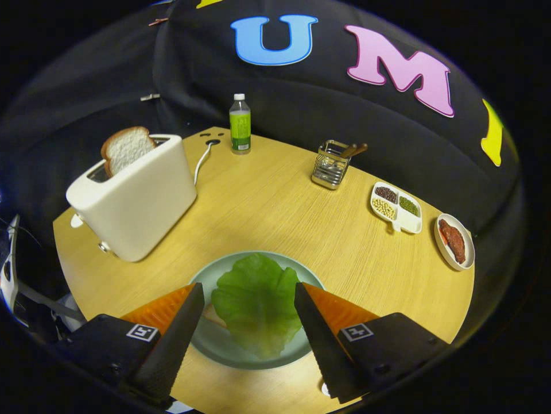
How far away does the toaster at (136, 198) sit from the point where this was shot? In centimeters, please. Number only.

20.9

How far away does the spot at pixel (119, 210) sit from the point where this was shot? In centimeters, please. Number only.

18.4

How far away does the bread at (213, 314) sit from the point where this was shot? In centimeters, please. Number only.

19.8

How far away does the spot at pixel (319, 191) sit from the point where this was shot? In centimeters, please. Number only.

44.0

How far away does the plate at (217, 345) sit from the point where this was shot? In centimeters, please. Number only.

16.3

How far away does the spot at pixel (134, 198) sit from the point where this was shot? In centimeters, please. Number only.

20.4

